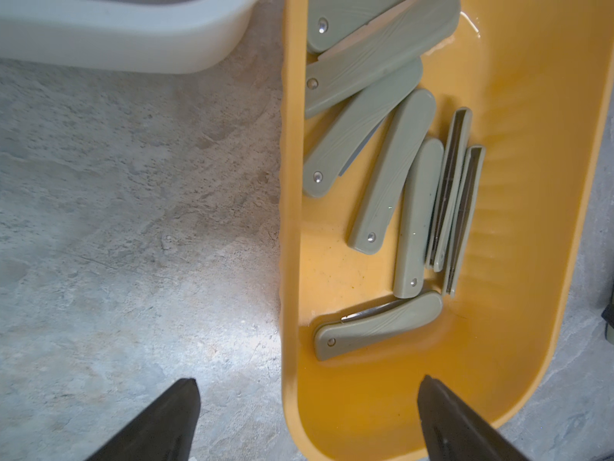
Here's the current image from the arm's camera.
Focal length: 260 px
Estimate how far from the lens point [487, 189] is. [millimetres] 180 mm
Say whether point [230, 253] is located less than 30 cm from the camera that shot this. Yes
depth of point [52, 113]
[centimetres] 11.9 cm
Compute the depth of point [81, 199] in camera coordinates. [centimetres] 12.6 cm
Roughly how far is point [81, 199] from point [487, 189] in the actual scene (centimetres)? 24.1 cm
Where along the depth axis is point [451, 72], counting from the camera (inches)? 6.8 in
